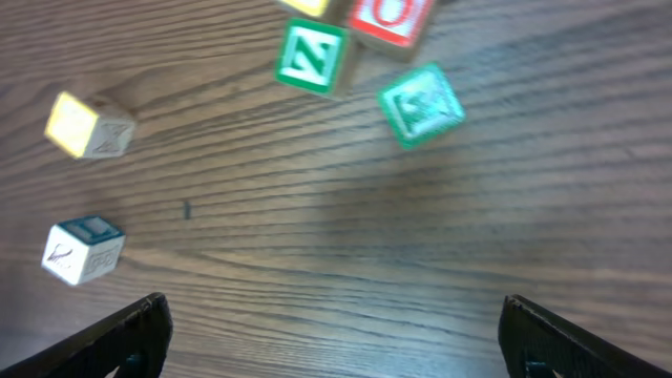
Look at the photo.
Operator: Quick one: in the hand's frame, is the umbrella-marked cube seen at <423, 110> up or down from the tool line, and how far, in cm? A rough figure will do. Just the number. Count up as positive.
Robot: +4
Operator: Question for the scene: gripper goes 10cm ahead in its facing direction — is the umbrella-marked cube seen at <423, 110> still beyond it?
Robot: No.
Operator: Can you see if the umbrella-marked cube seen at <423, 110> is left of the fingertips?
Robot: No.
